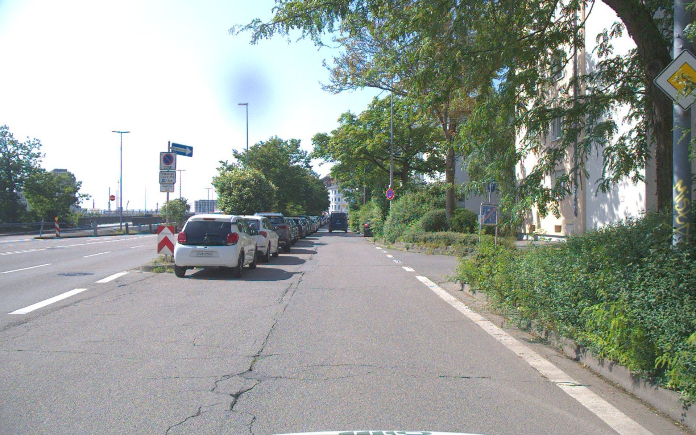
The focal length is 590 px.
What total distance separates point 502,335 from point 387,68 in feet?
16.9

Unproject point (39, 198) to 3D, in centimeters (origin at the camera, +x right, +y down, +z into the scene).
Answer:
(-3359, -157, 6265)

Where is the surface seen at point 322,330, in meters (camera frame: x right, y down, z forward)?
(-0.42, 1.50, 7.89)

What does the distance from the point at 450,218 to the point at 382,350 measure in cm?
2103

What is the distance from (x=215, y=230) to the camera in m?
14.1

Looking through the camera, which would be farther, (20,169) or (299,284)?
(20,169)

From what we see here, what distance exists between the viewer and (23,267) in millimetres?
16936

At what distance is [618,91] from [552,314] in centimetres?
314

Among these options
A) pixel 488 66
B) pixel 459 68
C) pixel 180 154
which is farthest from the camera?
pixel 180 154

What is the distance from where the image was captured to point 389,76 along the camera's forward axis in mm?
11138

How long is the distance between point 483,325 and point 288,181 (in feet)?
143

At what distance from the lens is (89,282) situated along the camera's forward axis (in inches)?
516

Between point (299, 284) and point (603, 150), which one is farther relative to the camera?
point (299, 284)

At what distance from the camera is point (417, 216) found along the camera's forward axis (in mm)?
30478

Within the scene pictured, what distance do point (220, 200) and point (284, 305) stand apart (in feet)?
79.6

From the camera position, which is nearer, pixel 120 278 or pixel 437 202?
pixel 120 278

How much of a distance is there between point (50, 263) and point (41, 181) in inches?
2285

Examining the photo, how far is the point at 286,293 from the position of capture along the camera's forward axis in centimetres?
1178

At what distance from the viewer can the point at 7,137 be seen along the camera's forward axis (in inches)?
2334

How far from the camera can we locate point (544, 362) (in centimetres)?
618

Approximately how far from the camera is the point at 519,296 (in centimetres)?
829

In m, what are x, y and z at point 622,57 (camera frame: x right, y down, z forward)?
(4.51, -2.49, 9.81)

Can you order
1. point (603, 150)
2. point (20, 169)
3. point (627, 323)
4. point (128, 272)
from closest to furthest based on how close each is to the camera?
point (627, 323) < point (603, 150) < point (128, 272) < point (20, 169)
